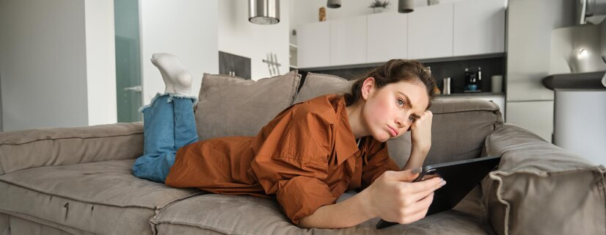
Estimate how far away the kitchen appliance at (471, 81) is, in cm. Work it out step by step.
Edges: (472, 67), (472, 92)
Physical size ≈ 31.6 cm
Size in pixels = 92 - 67 = 25 px
Focal length ≈ 370 px
Depth = focal length · physical size / size in pixels = 370 · 31.6 / 25 = 467.7 cm
